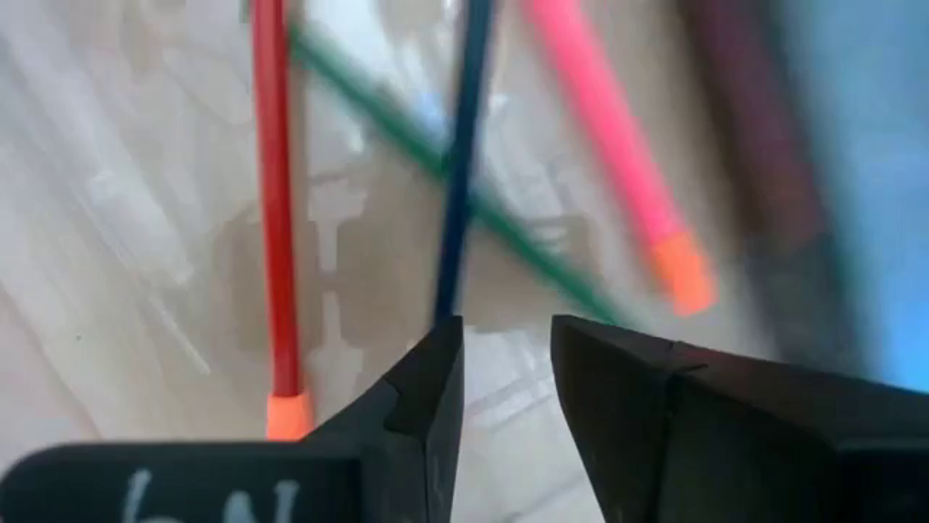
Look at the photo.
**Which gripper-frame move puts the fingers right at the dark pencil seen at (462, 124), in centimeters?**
left 1.2 cm, then up 4.5 cm, then forward 3.7 cm

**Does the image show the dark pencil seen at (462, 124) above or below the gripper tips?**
above

